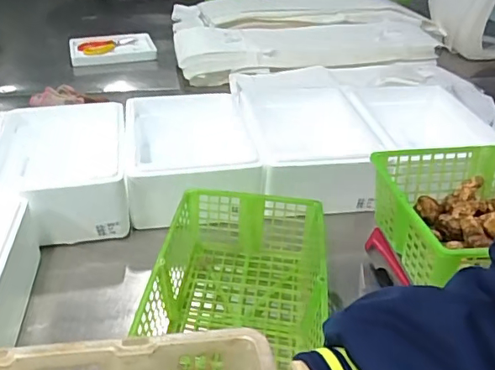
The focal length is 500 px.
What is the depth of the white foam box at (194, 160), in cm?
95.7
